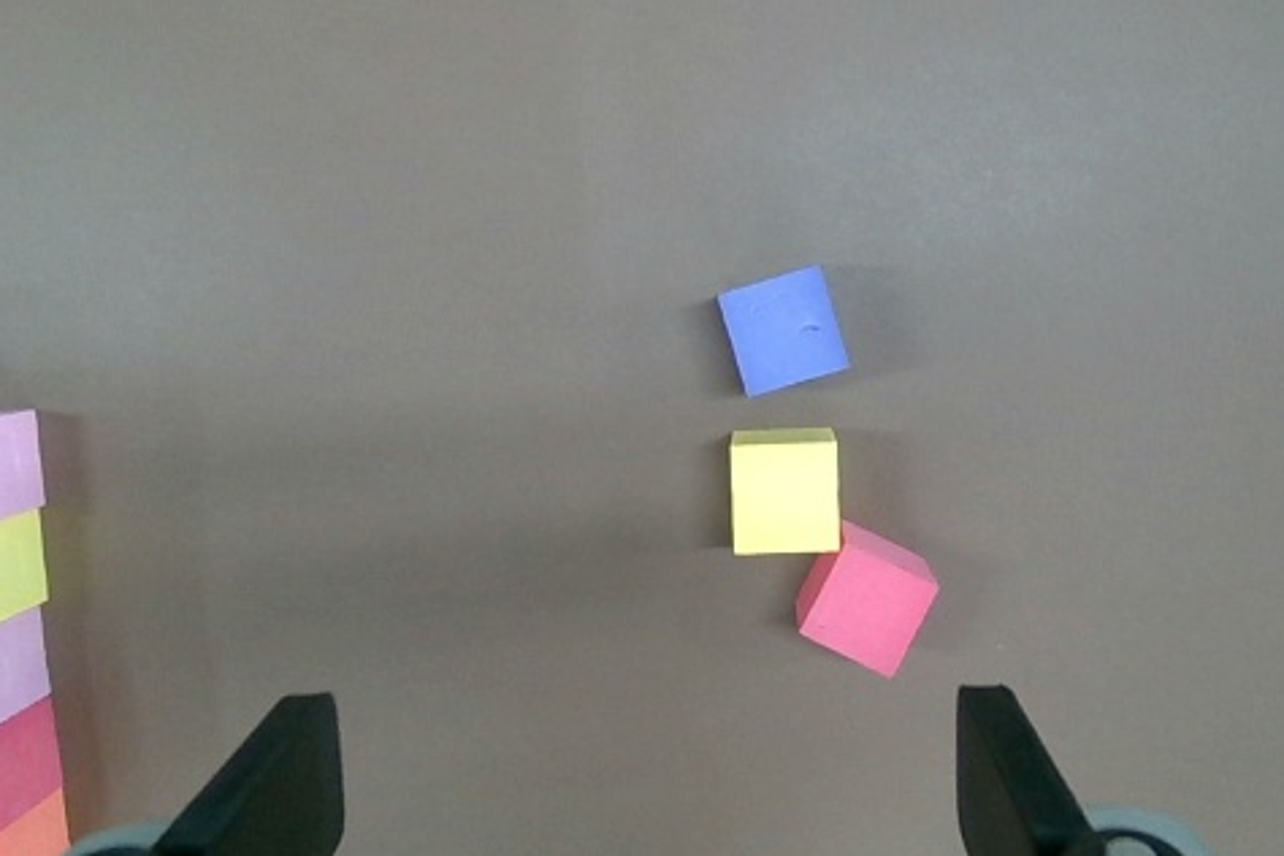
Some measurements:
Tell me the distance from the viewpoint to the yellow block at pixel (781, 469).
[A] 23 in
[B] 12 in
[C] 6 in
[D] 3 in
[A] 23 in
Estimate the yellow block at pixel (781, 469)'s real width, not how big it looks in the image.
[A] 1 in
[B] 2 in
[B] 2 in
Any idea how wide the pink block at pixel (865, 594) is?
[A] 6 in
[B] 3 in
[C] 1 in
[B] 3 in
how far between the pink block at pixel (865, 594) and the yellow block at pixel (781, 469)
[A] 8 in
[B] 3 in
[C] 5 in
[B] 3 in
